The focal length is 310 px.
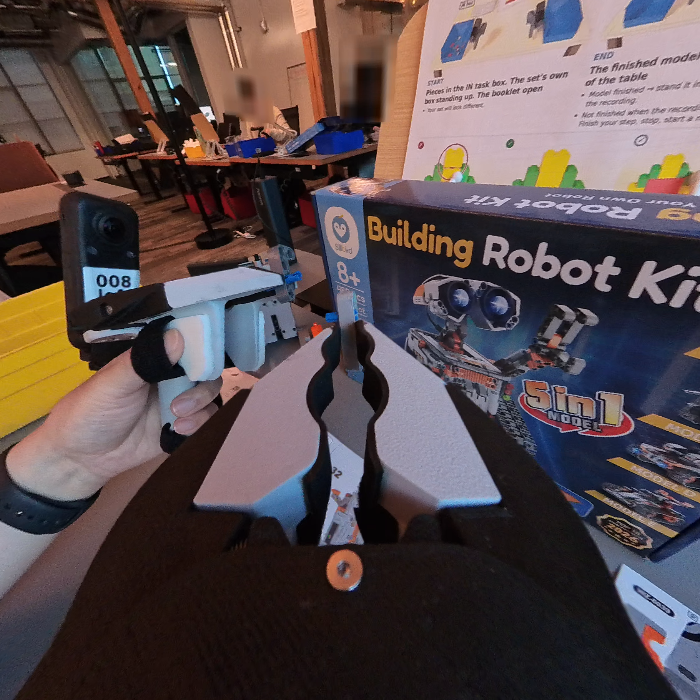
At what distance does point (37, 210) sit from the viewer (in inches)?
51.81

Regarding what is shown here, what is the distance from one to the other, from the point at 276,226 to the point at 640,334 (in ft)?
2.113

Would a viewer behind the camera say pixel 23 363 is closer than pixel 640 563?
No

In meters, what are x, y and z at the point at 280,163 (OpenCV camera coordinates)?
(-0.532, -1.428, 2.401)

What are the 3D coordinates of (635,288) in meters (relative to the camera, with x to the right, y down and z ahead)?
(0.133, -0.028, 0.144)

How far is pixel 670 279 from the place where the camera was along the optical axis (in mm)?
134

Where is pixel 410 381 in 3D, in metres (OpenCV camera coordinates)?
(0.019, 0.010, 0.097)

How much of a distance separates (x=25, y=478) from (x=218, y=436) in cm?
20.1

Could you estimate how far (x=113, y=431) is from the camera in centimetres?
19.2

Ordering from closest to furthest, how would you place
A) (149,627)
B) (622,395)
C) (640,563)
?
(149,627)
(622,395)
(640,563)

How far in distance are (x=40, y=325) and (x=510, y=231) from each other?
706mm

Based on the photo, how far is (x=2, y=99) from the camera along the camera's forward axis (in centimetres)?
487.4

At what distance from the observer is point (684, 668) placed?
0.178m

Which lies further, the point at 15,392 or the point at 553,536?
the point at 15,392

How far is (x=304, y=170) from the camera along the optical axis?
2213 mm

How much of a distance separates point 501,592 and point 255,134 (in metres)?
3.364

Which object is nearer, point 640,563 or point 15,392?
point 640,563

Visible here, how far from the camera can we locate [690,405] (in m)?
0.152

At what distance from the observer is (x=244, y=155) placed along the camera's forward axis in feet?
8.315

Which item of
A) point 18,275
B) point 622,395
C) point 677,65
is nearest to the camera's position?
point 622,395

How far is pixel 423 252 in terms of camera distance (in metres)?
0.220

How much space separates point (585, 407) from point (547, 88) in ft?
0.785

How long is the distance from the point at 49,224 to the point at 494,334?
1771 mm
